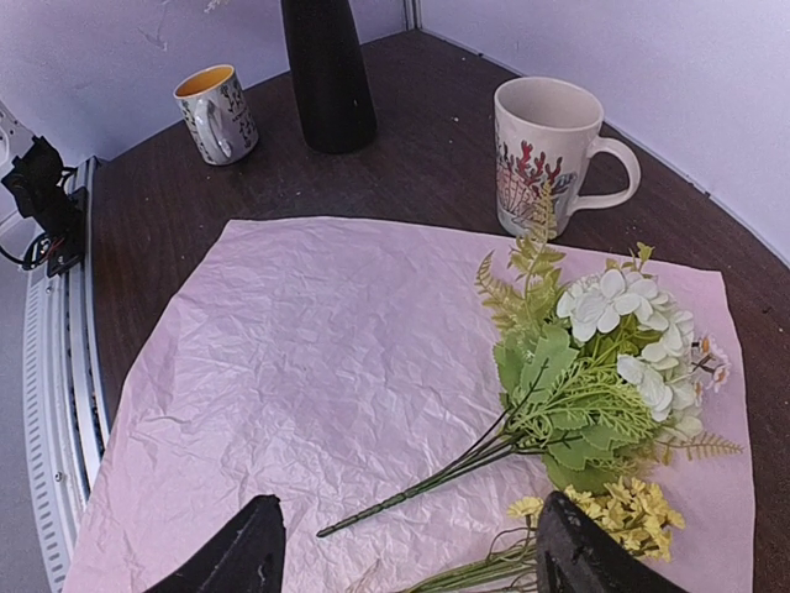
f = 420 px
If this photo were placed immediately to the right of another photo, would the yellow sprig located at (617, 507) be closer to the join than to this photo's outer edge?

no

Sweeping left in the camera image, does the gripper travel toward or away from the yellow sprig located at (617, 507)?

away from

